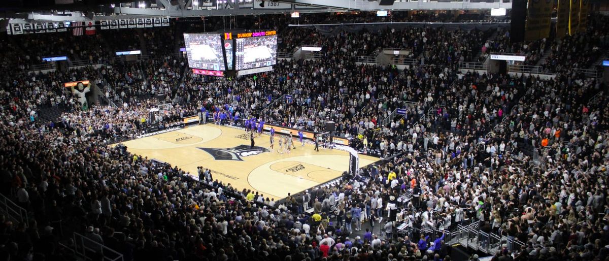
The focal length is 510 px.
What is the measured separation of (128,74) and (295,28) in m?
16.0

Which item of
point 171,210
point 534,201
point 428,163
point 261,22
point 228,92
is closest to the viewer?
point 171,210

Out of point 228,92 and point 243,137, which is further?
point 228,92

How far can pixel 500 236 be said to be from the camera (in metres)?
15.3

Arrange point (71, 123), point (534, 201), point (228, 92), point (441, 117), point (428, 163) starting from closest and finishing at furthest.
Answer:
point (534, 201), point (428, 163), point (441, 117), point (71, 123), point (228, 92)

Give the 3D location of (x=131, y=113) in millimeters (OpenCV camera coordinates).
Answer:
(-12888, -1227, 38219)

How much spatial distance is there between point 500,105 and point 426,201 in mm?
12326

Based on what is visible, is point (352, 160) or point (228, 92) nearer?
point (352, 160)

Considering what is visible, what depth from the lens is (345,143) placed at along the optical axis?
31.8 m

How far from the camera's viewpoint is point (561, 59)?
29.9 meters

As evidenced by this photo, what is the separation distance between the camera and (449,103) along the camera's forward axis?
3098cm

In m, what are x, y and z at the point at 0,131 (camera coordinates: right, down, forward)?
(-14.05, 0.06, 23.77)

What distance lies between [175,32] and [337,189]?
39245 mm

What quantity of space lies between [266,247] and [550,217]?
28.7 ft

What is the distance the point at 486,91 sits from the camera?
30.7 meters

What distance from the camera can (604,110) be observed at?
24.4 meters

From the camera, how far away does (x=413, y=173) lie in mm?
22203

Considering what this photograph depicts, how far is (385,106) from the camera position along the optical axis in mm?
33625

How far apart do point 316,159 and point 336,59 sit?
1335 cm

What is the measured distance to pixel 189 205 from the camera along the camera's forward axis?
1560 centimetres

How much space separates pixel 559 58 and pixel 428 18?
38.6ft

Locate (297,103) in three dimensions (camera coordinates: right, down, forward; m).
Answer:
(-0.50, -1.96, 37.78)

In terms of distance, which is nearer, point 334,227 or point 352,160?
point 334,227
